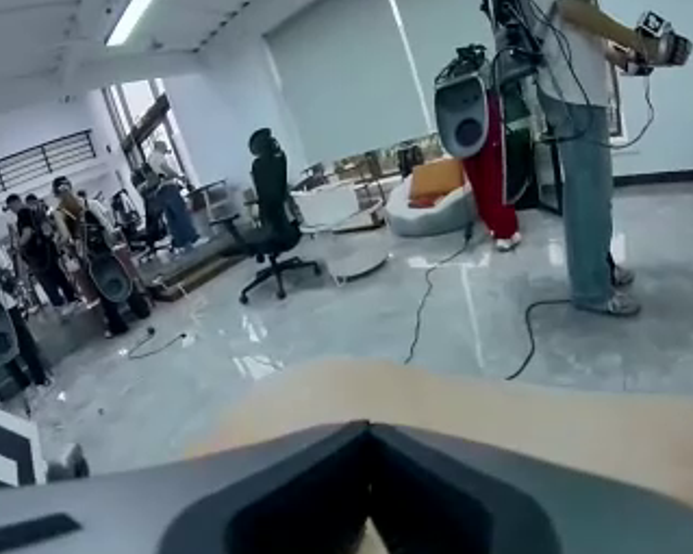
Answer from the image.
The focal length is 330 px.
Prompt: Give me the depth of the surface at <181, 307>.
Response: Approximately 2.91 metres

Prompt: Which is farther away in this picture, the surface at <465, 40> or the surface at <674, 305>?
Response: The surface at <465, 40>

Prompt: Give me the range from the camera to the surface at <98, 394>.
Response: Approximately 1.85 metres

